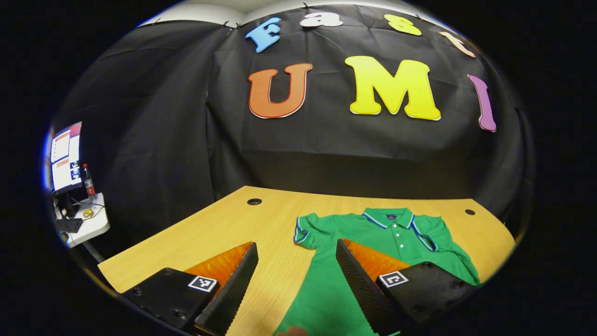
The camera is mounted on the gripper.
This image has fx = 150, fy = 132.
> How far from the camera would you say the green shirt seen at 396,233 is?
28.1 cm
> How far from the camera would you say the point at 336,141 is?
50.3 cm
> How far from the camera would you say the point at 369,130 is?
45.2 cm
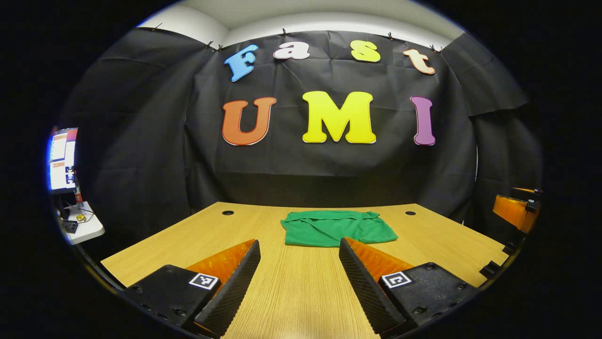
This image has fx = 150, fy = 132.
> How far from the camera would you say the green shirt seen at 336,228 is?
46.9 cm
> How far from the camera would you say the point at 265,252 is?
34.0 cm
> How far from the camera would you say the point at 213,185 is?
75.1 cm
